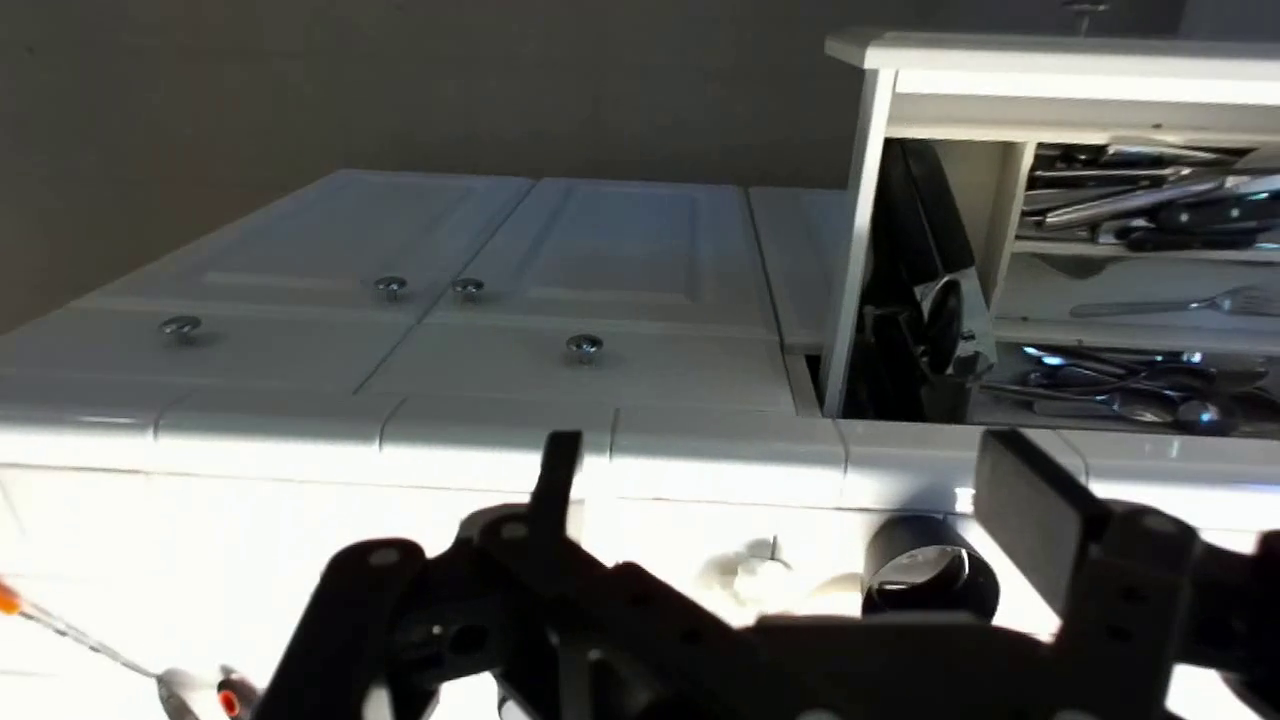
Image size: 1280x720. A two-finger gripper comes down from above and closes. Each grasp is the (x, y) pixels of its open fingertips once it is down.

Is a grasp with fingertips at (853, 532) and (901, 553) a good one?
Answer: Yes

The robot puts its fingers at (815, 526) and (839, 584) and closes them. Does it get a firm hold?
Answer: No

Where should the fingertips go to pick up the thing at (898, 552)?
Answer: [[849, 579], [956, 504]]

